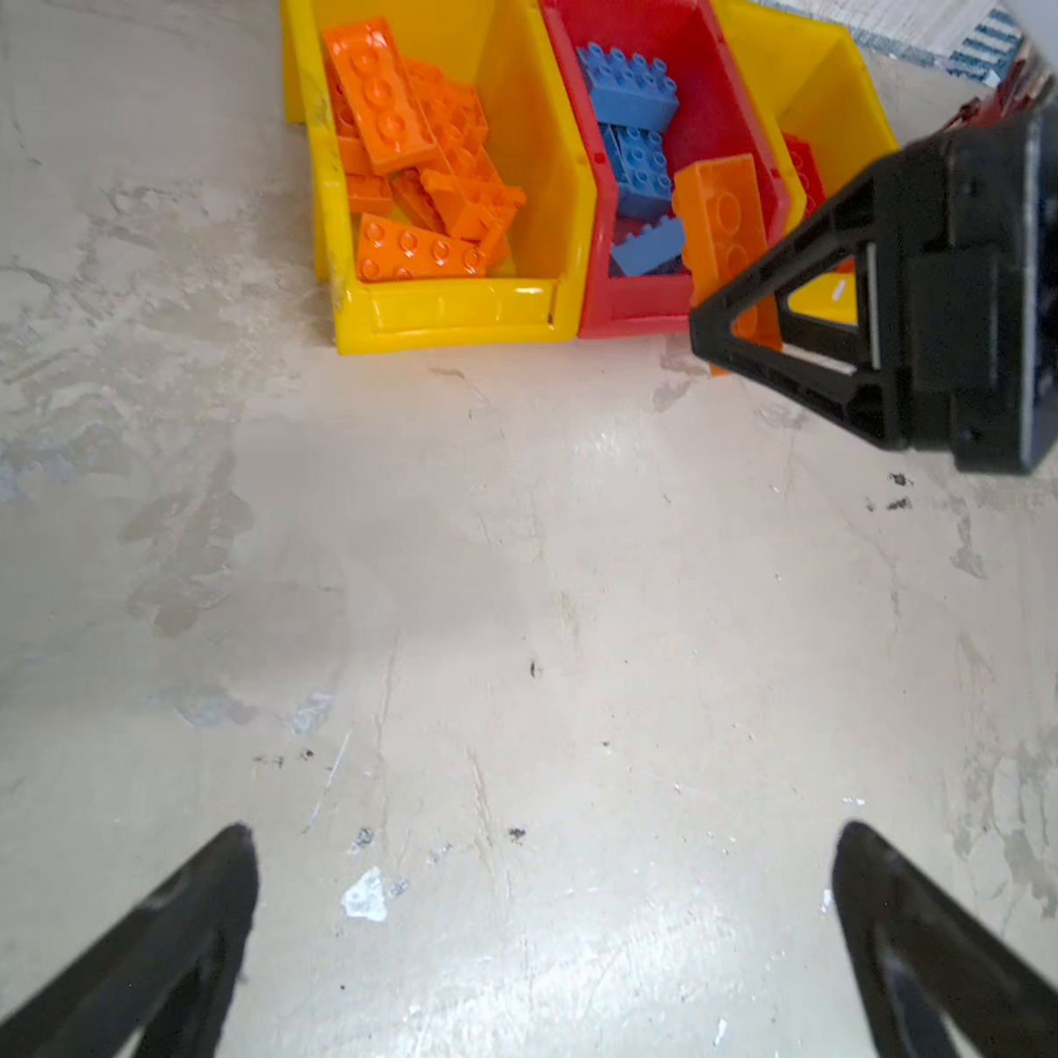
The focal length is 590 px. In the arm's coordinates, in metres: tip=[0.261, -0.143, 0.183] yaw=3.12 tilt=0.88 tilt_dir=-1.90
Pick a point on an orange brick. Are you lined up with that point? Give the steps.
Orange brick: at (403, 251)
Going straight down, the gripper lands at: (394, 790)
Offset right in the picture ≈ -0.017 m
Offset up in the picture ≈ 0.229 m
Picture right, in the arm's axes = (cos(yaw), sin(yaw)) = (cos(3.12), sin(3.12)) = (-1.000, 0.022)
Picture up, in the arm's axes = (-sin(yaw), cos(yaw)) = (-0.022, -1.000)
Move = offset right × picture right + offset up × picture up = -0.017 × (-1.000, 0.022) + 0.229 × (-0.022, -1.000) = (0.012, -0.229) m
New position = tip + move = (0.261, -0.143) + (0.012, -0.229) = (0.273, -0.372) m
Length of the move = √(0.012² + (-0.229)²) = 0.229 m
Lined up (within 0.02 m)? 0.229 ≥ 0.02, so no
